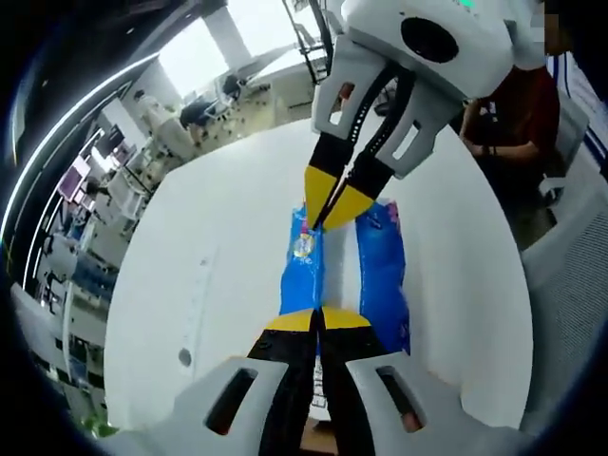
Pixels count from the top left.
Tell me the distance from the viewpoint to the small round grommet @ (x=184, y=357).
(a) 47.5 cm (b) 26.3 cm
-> b
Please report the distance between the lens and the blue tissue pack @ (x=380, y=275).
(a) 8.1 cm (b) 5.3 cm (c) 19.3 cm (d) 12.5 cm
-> d
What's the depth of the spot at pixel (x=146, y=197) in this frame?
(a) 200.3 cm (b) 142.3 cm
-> a
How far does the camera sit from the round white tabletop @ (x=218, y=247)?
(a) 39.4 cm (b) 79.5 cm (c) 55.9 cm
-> a
